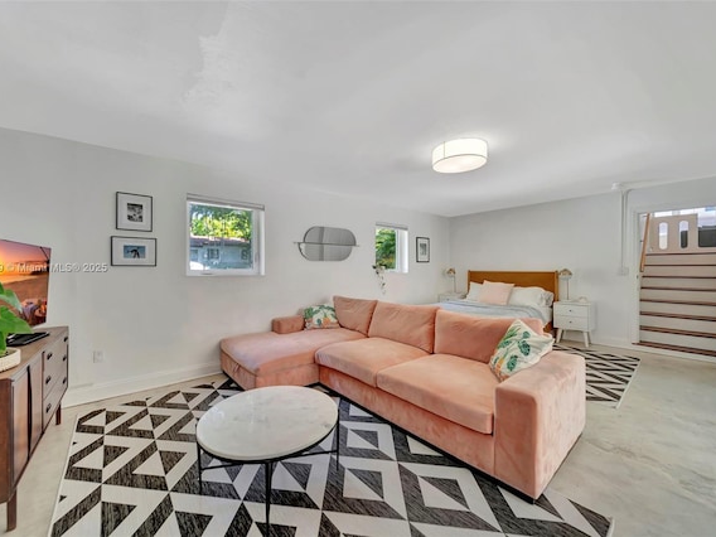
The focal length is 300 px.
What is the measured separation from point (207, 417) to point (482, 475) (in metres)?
1.55

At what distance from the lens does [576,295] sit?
4809 mm

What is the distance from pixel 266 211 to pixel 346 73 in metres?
2.27

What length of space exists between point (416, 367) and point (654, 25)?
2.21m

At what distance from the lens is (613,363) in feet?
12.1

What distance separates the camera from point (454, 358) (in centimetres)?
245

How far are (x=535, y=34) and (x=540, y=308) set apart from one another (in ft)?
13.5

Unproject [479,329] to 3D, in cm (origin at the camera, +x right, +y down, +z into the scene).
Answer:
(97, 49, 244)

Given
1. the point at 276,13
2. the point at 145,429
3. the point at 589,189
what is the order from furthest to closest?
1. the point at 589,189
2. the point at 145,429
3. the point at 276,13

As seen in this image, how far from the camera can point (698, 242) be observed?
17.1 ft

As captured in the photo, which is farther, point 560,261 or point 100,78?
point 560,261

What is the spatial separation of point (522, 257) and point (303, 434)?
512cm

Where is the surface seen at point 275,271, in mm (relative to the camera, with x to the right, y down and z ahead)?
(-1034, 39, 3704)

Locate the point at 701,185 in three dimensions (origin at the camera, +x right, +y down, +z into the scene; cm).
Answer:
(423, -102, 384)

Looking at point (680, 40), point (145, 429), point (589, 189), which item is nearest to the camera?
point (680, 40)

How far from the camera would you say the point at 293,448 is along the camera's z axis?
133 cm

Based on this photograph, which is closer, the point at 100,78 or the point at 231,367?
the point at 100,78

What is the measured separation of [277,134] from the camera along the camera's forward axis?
7.89ft

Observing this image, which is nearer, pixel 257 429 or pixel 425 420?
pixel 257 429

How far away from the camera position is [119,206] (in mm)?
2661

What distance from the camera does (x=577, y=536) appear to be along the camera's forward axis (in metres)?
1.33

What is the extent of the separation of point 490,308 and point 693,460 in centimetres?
283

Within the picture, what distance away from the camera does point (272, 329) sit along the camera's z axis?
3.62m
